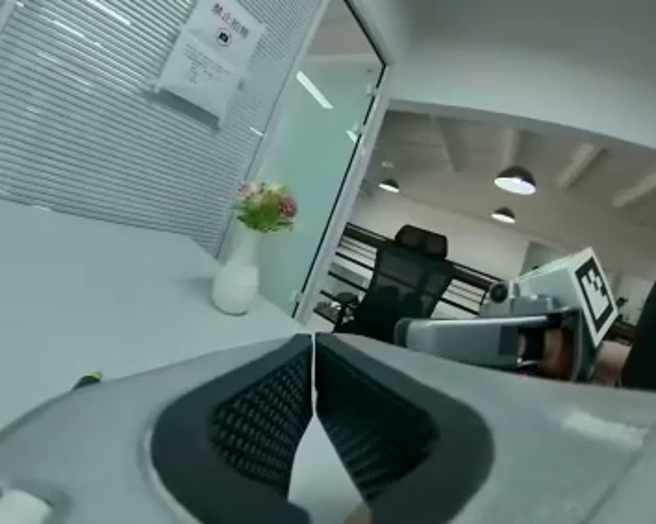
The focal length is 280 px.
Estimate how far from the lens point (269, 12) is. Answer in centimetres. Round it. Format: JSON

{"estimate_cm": 94}

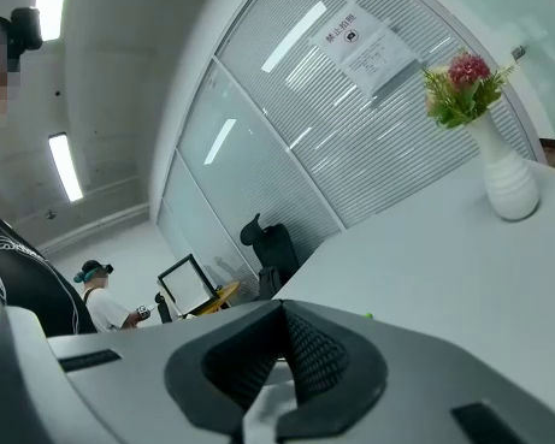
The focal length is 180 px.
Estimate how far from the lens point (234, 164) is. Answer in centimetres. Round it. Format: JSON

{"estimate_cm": 146}

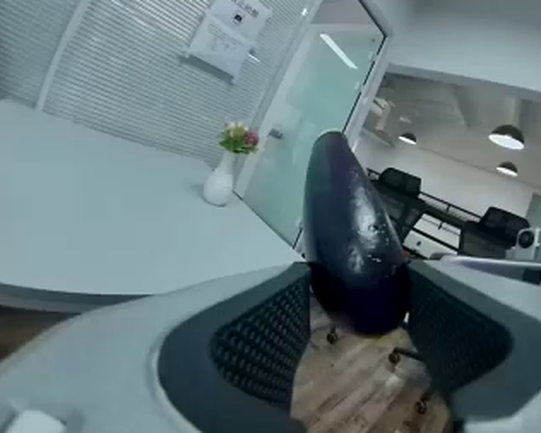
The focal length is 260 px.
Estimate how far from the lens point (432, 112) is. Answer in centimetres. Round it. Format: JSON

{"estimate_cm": 488}

